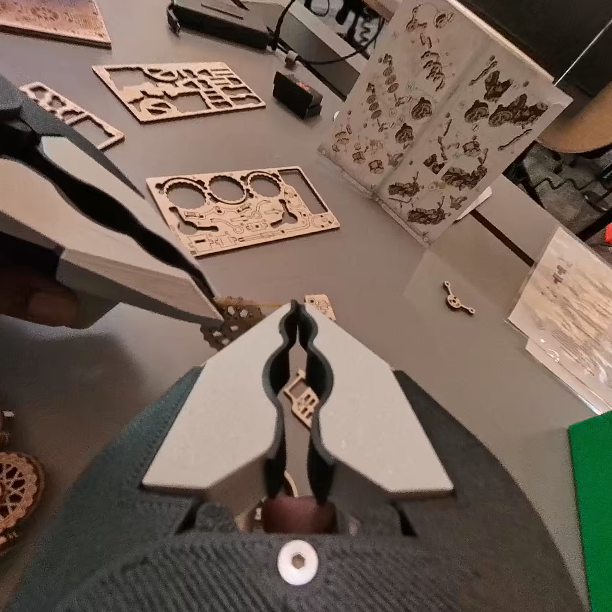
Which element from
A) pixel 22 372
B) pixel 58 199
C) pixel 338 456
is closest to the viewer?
pixel 338 456

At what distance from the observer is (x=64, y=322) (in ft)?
0.464

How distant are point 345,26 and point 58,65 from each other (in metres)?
2.564

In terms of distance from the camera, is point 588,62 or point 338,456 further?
point 588,62

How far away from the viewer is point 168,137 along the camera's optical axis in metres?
0.343

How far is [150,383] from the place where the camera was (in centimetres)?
20.4

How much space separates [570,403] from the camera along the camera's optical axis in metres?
0.323

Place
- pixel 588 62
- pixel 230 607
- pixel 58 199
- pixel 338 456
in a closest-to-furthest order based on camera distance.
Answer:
pixel 230 607
pixel 338 456
pixel 58 199
pixel 588 62

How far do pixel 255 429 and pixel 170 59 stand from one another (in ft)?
1.633

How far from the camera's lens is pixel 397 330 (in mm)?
302

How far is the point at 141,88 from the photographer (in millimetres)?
365

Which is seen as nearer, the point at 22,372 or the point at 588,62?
the point at 22,372

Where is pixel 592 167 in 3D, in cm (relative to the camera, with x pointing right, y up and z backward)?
(264.5, 124.5, -325.9)

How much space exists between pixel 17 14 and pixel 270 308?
44.6 cm

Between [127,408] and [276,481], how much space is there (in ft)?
0.513

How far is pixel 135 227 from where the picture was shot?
5.64 inches

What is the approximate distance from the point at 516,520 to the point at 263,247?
0.273m

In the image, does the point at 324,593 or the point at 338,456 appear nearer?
the point at 324,593

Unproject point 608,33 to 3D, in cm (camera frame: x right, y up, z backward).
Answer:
(24.5, 21.8, -29.6)

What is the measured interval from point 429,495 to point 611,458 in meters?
0.298

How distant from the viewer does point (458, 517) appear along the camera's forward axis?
0.186 feet

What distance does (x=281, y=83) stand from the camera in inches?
17.51

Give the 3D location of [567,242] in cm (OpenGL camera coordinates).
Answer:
(39.3, 8.9, -51.7)
